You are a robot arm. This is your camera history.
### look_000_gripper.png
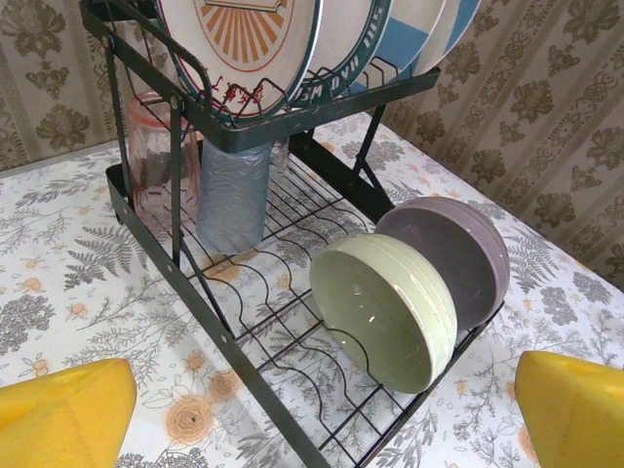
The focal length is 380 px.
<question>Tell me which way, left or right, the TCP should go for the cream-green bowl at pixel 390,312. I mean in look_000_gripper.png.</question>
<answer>right</answer>
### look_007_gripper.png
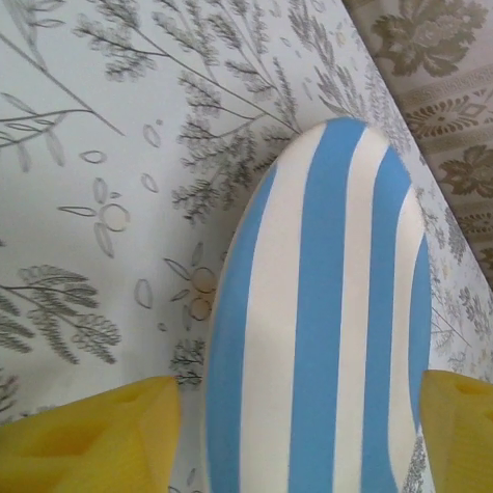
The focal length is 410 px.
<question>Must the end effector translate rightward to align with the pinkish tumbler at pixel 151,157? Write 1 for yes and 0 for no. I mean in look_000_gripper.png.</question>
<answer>0</answer>
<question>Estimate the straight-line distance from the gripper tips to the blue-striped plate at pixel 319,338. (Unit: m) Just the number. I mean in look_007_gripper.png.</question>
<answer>0.069</answer>
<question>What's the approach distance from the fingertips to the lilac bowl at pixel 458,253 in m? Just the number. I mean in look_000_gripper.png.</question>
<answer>0.252</answer>
